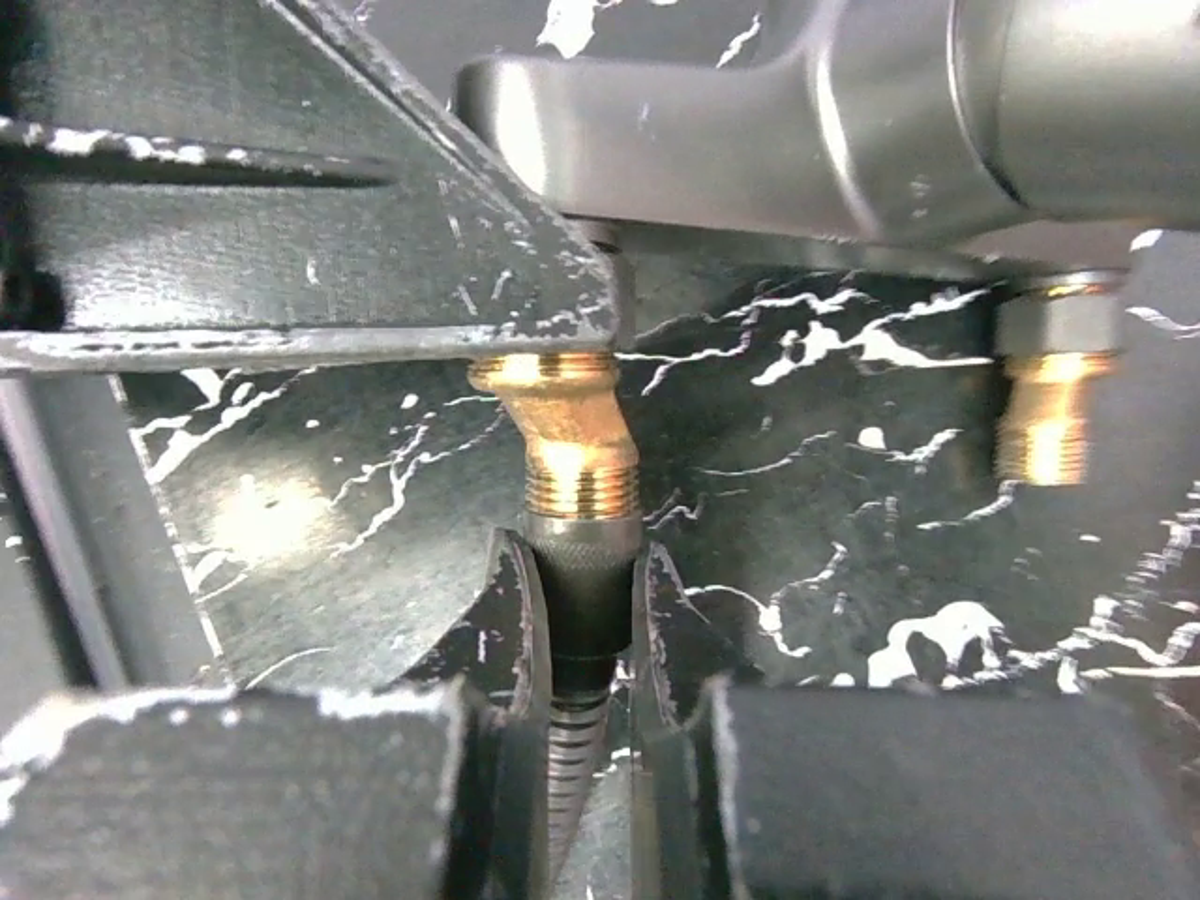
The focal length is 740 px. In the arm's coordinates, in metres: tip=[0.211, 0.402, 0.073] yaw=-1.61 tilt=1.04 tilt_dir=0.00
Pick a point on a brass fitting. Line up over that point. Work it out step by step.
Brass fitting: at (559, 394)
Going straight down, the gripper lands at: (598, 553)
Gap right in the picture ≈ -0.003 m
Gap up in the picture ≈ 0.024 m
Picture right, in the arm's axes = (cos(yaw), sin(yaw)) = (cos(-1.61), sin(-1.61)) = (-0.039, -0.999)
Picture up, in the arm's axes = (-sin(yaw), cos(yaw)) = (0.999, -0.039)
Move = gap right * picture right + gap up * picture up = -0.003 * (-0.039, -0.999) + 0.024 * (0.999, -0.039) = (0.024, 0.002) m
Target = tip + move = (0.211, 0.402) + (0.024, 0.002) = (0.235, 0.404) m
Distance to move = sqrt(0.024^2 + 0.002^2) = 0.024 m
Lined up already (within 0.02 m)? 0.024 >= 0.02, so no
